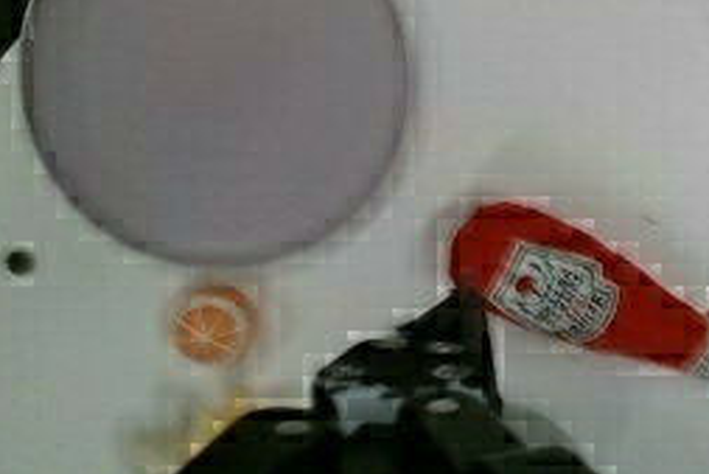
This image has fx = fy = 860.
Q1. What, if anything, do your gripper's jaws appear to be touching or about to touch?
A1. The red ketchup bottle

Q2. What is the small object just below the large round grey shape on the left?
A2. An orange slice, probably a toy

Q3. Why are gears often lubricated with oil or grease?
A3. Lubrication reduces friction and wear between the gear teeth.

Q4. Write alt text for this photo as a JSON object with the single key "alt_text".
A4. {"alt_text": "A black robot gripper beside a red ketchup bottle on a white surface, with a round grey object and a small orange slice nearby."}

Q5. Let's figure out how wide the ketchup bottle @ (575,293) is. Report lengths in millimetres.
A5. Probably around 66 millimetres.

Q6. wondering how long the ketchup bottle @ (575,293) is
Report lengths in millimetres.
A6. 176 millimetres.

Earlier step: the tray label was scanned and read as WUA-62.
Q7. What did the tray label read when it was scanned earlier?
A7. The tray label read WUA-62.

